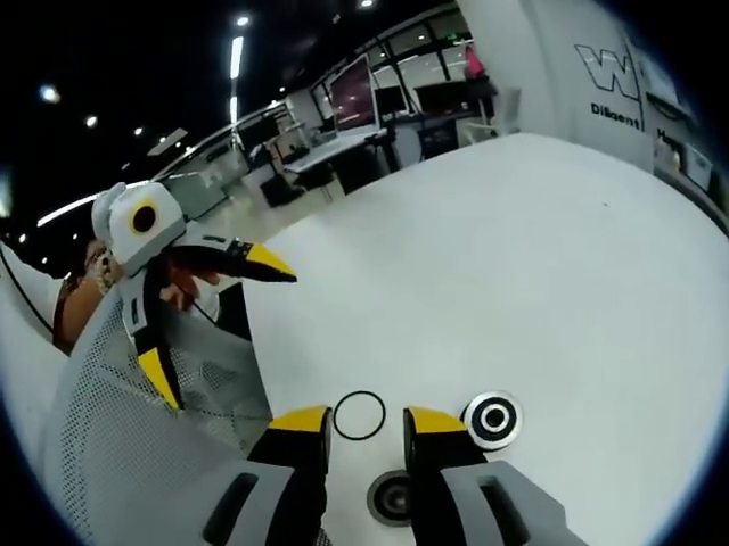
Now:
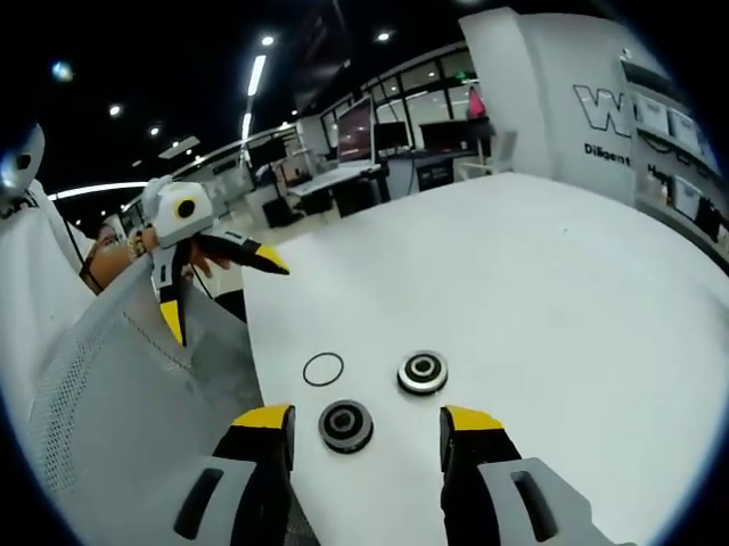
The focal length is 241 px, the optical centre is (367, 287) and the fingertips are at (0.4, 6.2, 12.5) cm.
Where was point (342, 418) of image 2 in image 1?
[396, 497]
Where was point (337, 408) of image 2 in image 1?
[389, 483]
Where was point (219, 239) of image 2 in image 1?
[198, 248]
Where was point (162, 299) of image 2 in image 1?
[139, 350]
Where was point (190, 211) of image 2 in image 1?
[151, 220]
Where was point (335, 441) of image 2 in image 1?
[388, 520]
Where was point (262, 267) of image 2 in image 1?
[260, 277]
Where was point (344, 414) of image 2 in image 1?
[398, 492]
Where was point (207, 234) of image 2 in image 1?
[182, 245]
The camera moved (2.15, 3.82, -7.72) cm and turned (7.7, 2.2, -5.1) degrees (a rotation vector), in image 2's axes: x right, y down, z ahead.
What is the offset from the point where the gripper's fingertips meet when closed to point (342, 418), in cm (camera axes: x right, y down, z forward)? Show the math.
Match in image 1: (396, 497)
Lens distortion: too large to triangulate
Depth ≈ 16.4 cm
Right of the camera ≈ -1.9 cm
Down from the camera ≈ 9.9 cm
From the fingertips = (right, down, depth) − fingertips = (-1.9, 9.9, 16.4) − (0.4, 6.2, 12.5) = (-2.3, 3.7, 3.9) cm
Between the fingers? no
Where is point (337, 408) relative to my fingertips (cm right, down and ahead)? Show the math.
Match in image 1: (389, 483)
Lens distortion: too large to triangulate
Depth ≈ 17.3 cm
Right of the camera ≈ -2.4 cm
Down from the camera ≈ 9.6 cm
From the fingertips = (right, down, depth) − fingertips = (-2.4, 9.6, 17.3) − (0.4, 6.2, 12.5) = (-2.8, 3.4, 4.8) cm
Between the fingers? no
